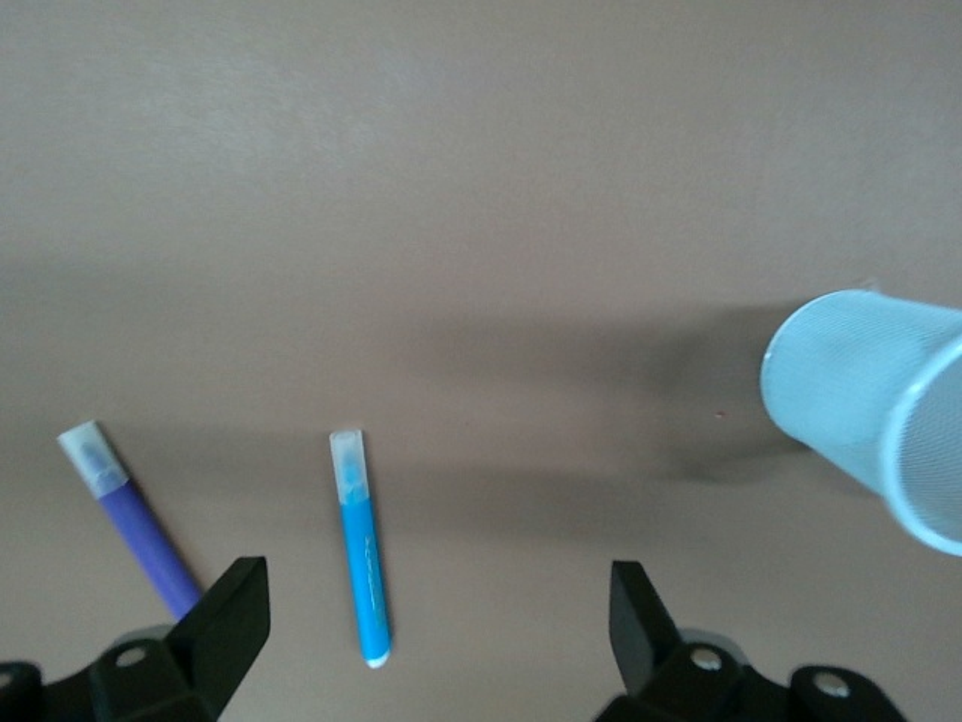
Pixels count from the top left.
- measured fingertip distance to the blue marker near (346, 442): 14.0 cm
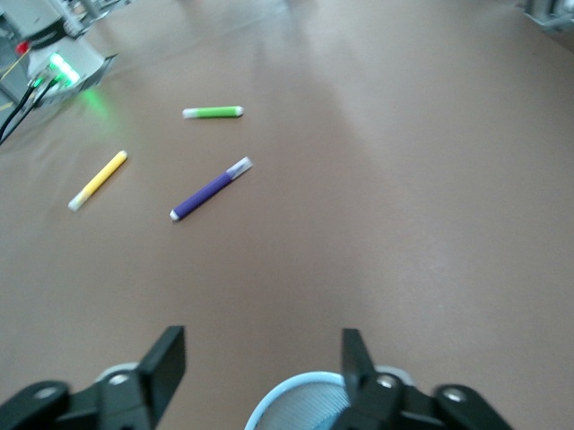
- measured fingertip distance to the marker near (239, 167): 35.5 cm
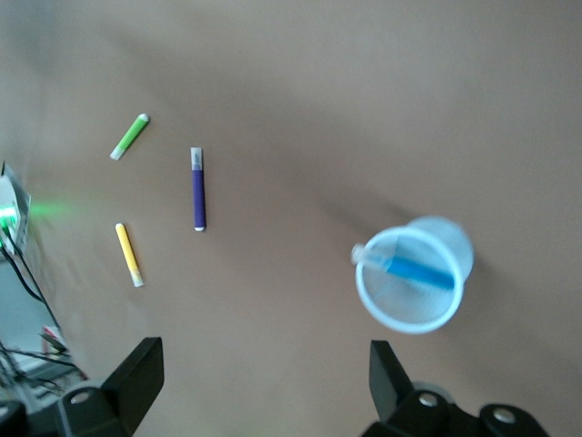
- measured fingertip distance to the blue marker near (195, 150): 44.4 cm
